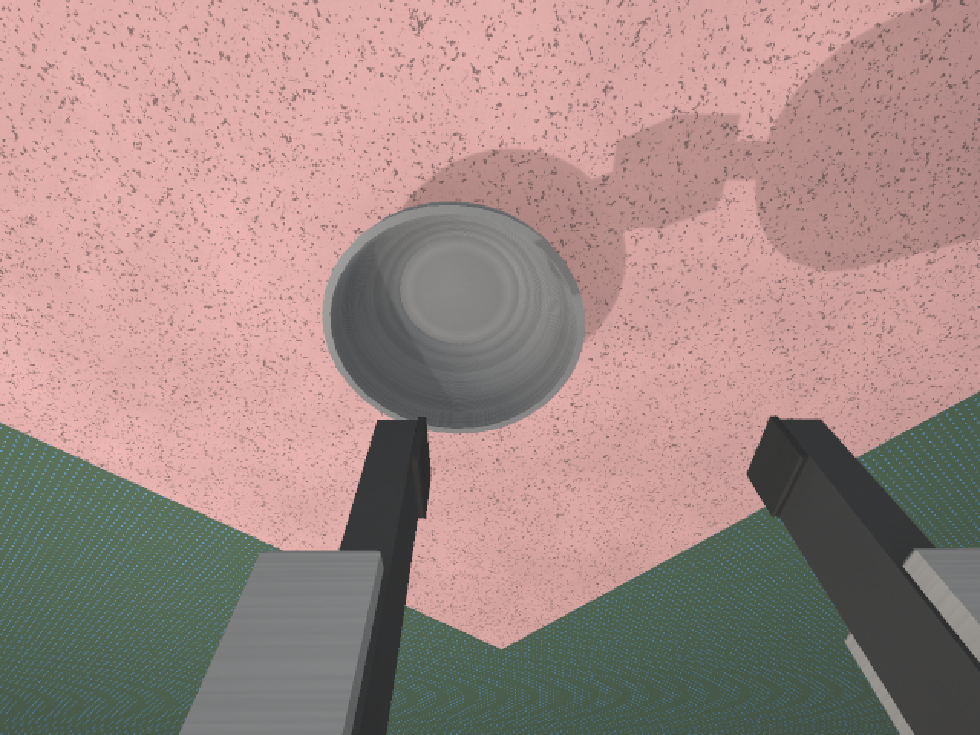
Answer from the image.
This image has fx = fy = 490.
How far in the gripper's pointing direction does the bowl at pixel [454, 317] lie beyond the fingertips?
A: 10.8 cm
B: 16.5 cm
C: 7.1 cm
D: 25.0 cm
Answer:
A
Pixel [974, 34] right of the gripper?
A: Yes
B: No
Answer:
A
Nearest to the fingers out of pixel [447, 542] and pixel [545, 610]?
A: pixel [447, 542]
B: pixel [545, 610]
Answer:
A
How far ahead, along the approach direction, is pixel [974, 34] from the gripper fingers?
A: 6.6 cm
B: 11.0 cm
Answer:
B
